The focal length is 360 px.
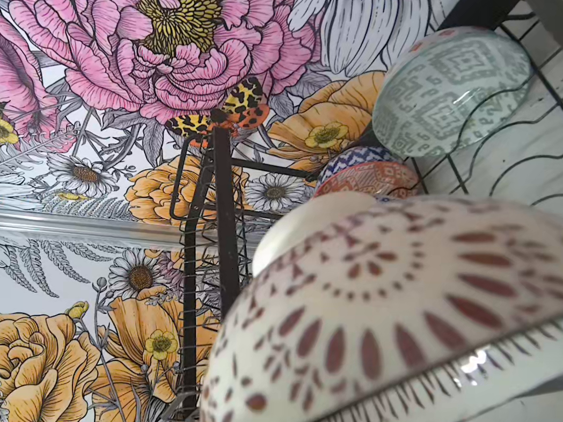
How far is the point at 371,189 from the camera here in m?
0.407

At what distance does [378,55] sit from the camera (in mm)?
493

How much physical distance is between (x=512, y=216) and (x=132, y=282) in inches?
30.06

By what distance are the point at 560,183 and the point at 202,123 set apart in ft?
1.347

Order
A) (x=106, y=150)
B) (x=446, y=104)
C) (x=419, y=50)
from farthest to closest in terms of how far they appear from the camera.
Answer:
(x=106, y=150) > (x=446, y=104) > (x=419, y=50)

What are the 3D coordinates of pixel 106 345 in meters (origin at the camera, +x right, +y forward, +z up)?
(-0.352, 0.655, -0.252)

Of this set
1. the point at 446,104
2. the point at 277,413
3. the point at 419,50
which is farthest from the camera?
the point at 446,104

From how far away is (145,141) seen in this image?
1.830 feet

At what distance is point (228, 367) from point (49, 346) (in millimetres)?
716

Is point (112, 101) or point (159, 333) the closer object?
point (112, 101)

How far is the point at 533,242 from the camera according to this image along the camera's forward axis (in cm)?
7.3

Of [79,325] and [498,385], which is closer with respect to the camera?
[498,385]

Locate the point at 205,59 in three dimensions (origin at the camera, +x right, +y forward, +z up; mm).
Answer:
(-99, 454, 175)

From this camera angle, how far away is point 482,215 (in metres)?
0.081

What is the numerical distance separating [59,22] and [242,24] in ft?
0.682

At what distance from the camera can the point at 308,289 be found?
77 mm

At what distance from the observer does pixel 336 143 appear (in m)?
0.628

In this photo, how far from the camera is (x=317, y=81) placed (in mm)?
513

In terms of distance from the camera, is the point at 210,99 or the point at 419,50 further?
the point at 210,99

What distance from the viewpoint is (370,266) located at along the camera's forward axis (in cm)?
7.4

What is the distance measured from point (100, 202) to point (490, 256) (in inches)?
29.00

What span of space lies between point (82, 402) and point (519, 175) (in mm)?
710

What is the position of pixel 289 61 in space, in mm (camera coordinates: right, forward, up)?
(4, 479, 173)
